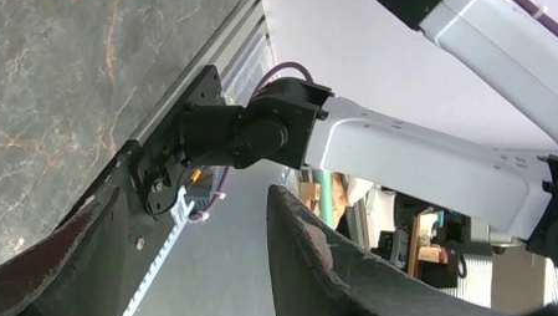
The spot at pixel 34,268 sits 84 millimeters from the camera.
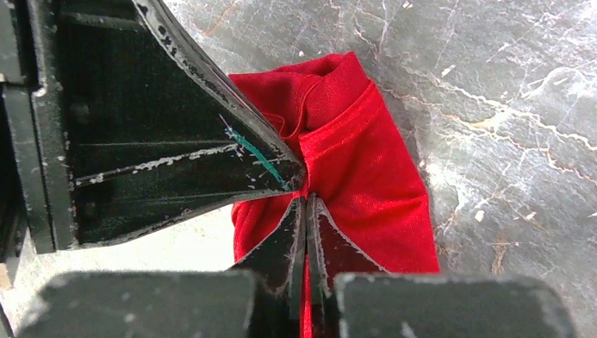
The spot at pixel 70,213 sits 96 millimeters from the camera.
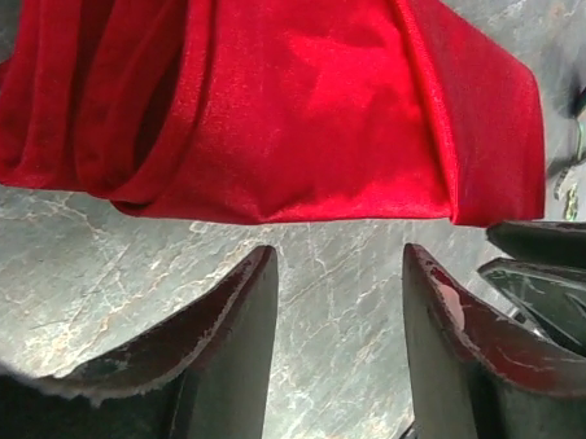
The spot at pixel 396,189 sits 202 millimeters from the camera.
